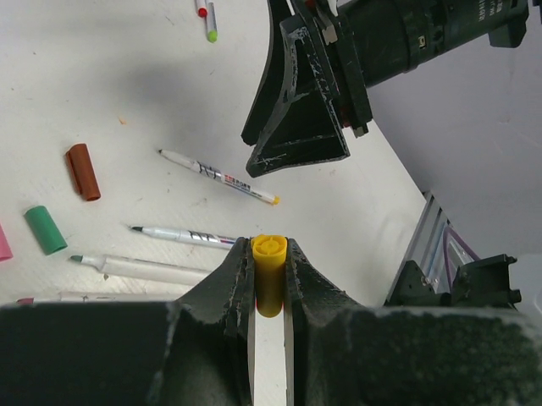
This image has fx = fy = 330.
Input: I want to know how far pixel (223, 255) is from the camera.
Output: 29.5cm.
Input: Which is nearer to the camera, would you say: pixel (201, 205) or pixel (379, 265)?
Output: Pixel (201, 205).
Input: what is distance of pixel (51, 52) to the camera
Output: 25.8cm.
